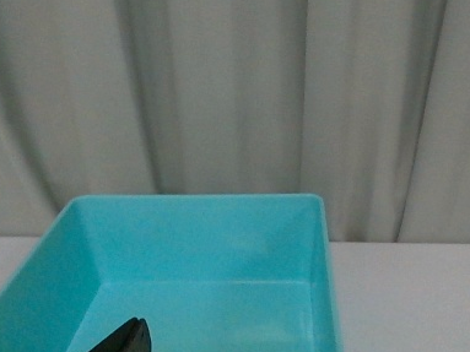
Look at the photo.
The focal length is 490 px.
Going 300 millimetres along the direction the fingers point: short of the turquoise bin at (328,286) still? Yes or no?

No.

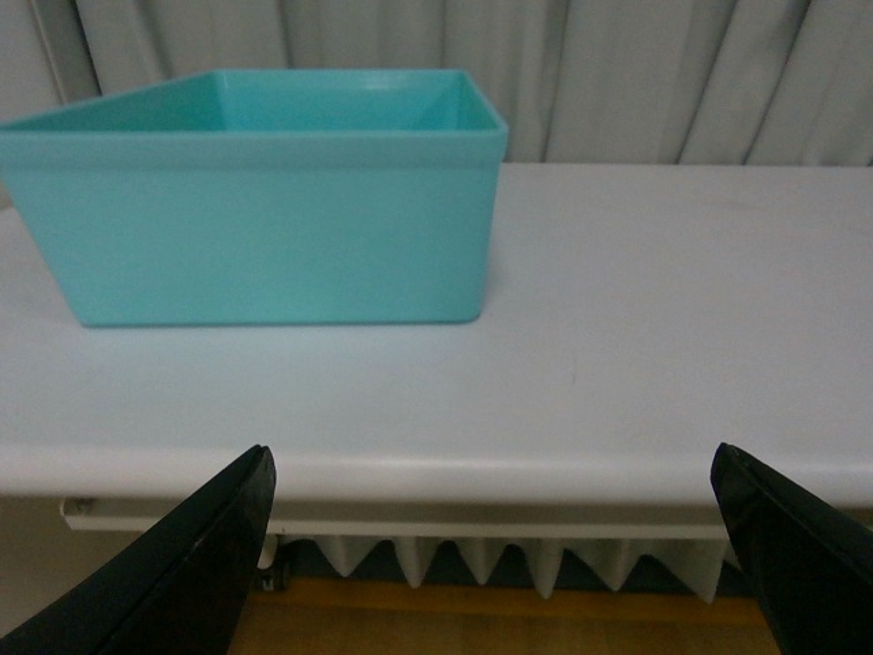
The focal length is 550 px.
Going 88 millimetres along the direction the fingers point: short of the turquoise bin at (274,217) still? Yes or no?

Yes.

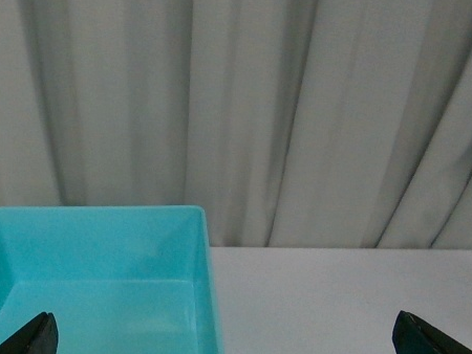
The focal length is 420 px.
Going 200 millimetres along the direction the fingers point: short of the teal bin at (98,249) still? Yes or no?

Yes.

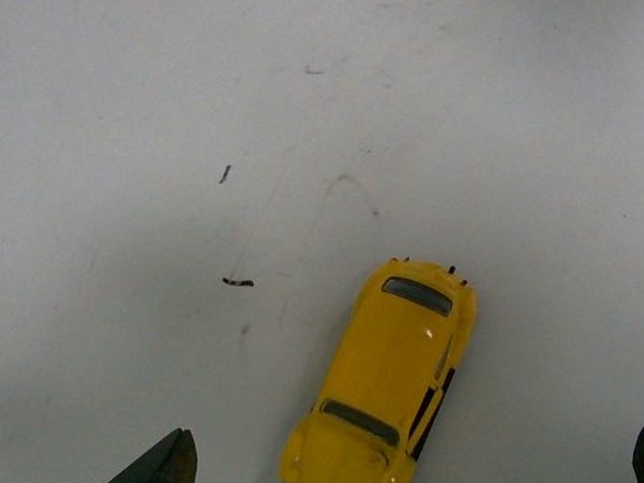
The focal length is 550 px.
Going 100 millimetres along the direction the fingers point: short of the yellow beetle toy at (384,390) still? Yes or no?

No.

